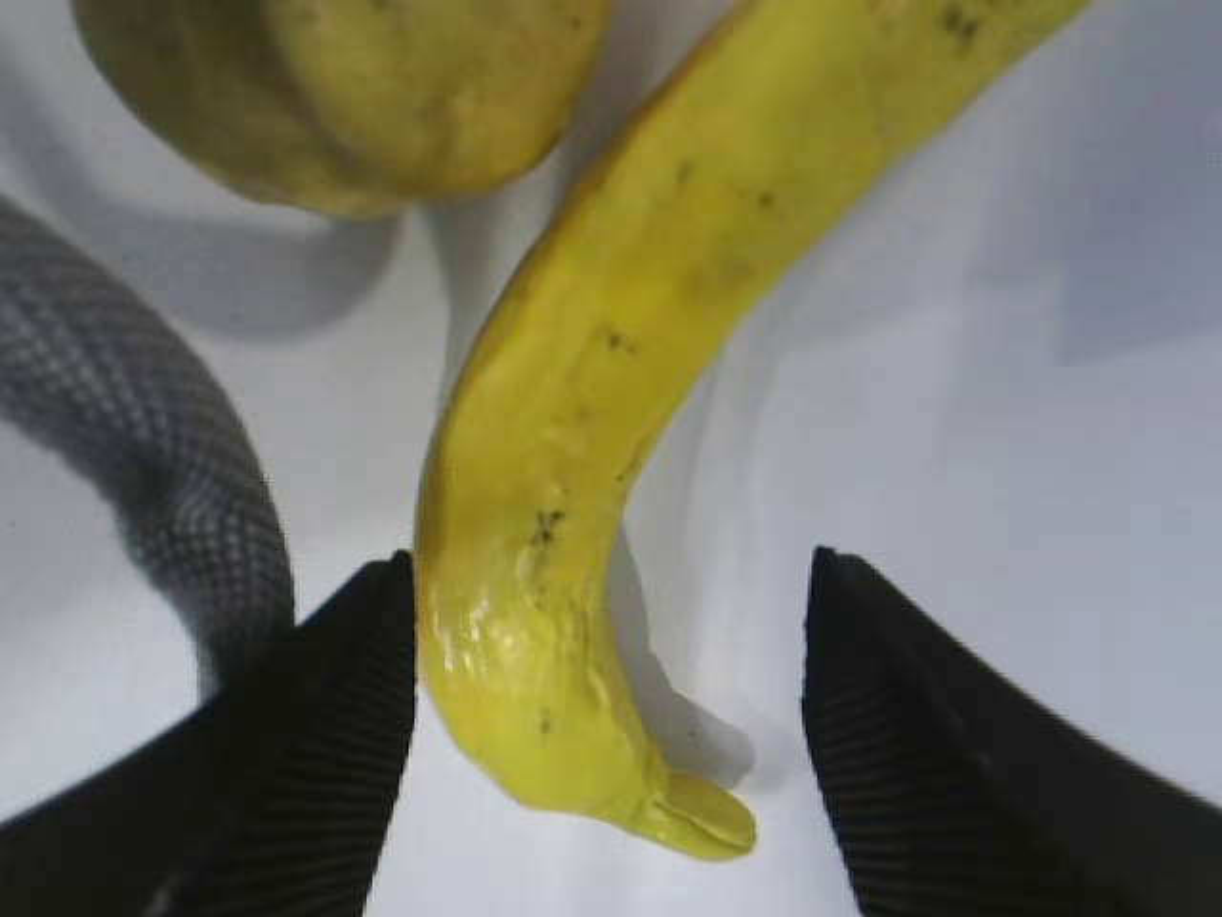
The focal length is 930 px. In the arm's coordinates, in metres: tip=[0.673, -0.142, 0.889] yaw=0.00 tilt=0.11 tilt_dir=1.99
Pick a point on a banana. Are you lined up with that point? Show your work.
Banana: at (575, 518)
Going straight down, the gripper lands at: (612, 514)
Error right in the picture ≈ -0.006 m
Error up in the picture ≈ -0.001 m
Picture right, in the arm's axes = (cos(yaw), sin(yaw)) = (cos(0.00), sin(0.00)) = (1.000, 0.000)
Picture up, in the arm's axes = (-sin(yaw), cos(yaw)) = (0.000, 1.000)
Move = error right · picture right + error up · picture up = -0.006 · (1.000, 0.000) + (-0.001) · (0.000, 1.000) = (-0.006, -0.001) m
Goal = tip + move = (0.673, -0.142) + (-0.006, -0.001) = (0.667, -0.143) m
Distance to move = √((-0.006)² + (-0.001)²) = 0.006 m
Lined up (within 0.02 m)? 0.006 < 0.02, so yes
